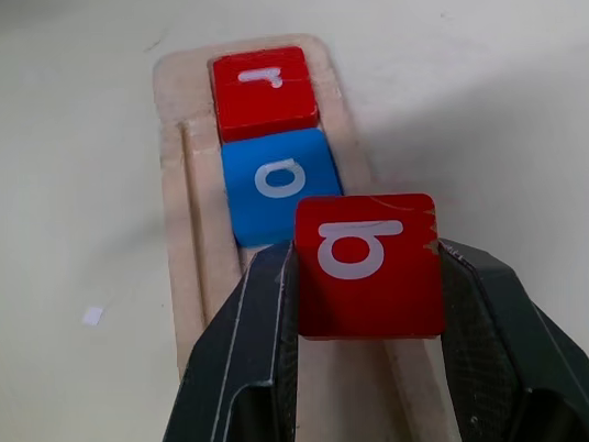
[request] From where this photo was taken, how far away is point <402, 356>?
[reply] Depth: 10.6 cm.
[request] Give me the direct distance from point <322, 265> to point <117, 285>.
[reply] About 5.9 cm apart.
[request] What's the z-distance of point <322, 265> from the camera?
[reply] It's 10.0 cm away.
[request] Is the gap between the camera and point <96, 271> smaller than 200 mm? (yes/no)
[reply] Yes.
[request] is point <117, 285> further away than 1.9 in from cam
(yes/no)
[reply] Yes.
